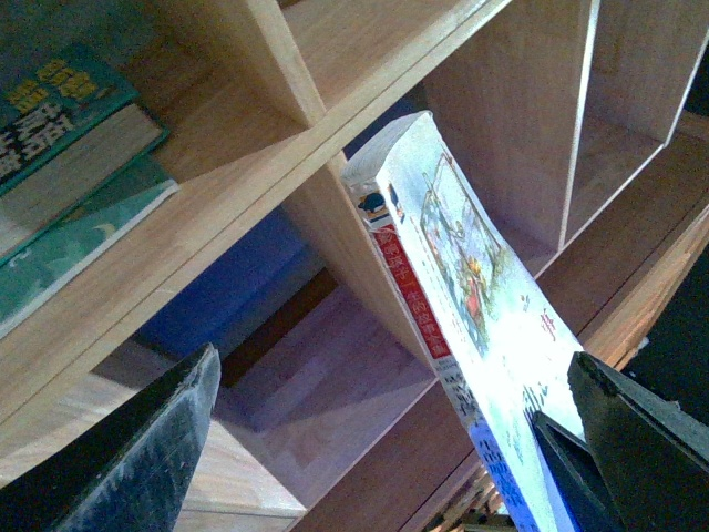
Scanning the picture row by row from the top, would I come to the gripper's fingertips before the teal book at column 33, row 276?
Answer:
No.
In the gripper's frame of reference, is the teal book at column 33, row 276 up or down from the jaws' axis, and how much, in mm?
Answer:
Move the gripper 90 mm down.
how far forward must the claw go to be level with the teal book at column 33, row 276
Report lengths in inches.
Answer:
Something like 7.6 in.
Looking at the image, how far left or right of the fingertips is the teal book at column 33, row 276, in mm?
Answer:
About 237 mm to the left, I think.
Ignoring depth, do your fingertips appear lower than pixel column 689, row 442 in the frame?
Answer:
No.
